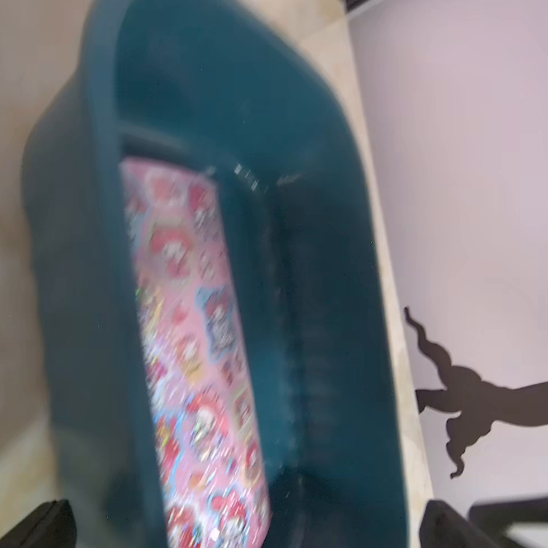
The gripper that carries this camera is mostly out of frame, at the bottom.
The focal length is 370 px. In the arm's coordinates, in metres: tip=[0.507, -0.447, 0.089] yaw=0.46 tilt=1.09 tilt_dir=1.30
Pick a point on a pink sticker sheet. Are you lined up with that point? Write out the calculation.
Pink sticker sheet: at (209, 460)
Going straight down, the gripper lands at: (100, 493)
Gap right in the image ≈ 0.046 m
Gap up in the image ≈ 0.008 m
Image right, in the arm's axes = (cos(yaw), sin(yaw)) = (cos(0.46), sin(0.46)) = (0.896, 0.444)
Image up, in the arm's axes = (-sin(yaw), cos(yaw)) = (-0.444, 0.896)
Move = gap right × image right + gap up × image up = 0.046 × (0.896, 0.444) + 0.008 × (-0.444, 0.896) = (0.038, 0.028) m
Target = tip + move = (0.507, -0.447) + (0.038, 0.028) = (0.545, -0.419) m
Length of the move = √(0.038² + 0.028²) = 0.047 m
Lined up (within 0.02 m)? 0.047 ≥ 0.02, so no
